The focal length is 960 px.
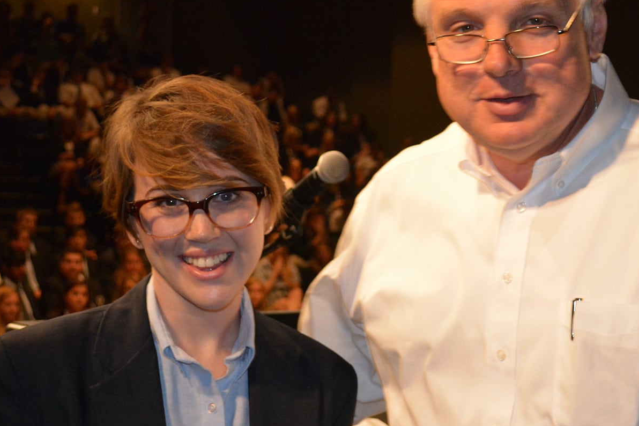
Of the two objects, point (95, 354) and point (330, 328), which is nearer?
point (95, 354)

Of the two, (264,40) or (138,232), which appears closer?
(138,232)

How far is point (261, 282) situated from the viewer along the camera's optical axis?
7.76m

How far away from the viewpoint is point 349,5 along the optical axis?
602 inches

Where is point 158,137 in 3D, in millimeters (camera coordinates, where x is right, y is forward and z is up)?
(-266, 1648, 126)

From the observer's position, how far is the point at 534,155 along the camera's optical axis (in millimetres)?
1734

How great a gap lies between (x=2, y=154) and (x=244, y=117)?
38.1ft

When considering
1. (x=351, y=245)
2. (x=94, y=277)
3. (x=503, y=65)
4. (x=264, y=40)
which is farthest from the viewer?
(x=264, y=40)

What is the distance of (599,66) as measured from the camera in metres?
1.81

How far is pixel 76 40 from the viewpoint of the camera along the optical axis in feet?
46.8

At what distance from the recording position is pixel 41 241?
8.50 meters

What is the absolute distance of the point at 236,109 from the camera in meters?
1.71

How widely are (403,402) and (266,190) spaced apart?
1.59 ft

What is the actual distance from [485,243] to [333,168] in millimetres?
426

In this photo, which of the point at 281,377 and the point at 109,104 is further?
the point at 109,104

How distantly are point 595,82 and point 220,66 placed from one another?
14957 mm

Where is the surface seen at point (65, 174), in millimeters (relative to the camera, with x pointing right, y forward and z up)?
(-2591, 10208, 390)

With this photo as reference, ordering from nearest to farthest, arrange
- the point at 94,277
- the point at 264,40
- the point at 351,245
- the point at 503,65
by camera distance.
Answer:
the point at 503,65, the point at 351,245, the point at 94,277, the point at 264,40

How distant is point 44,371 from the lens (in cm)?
161

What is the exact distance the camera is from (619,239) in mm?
1653

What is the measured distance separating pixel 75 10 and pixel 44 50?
2.30 meters

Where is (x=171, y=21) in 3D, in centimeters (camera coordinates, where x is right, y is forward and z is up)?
(-247, 1664, 322)

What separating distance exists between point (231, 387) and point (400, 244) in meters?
0.43
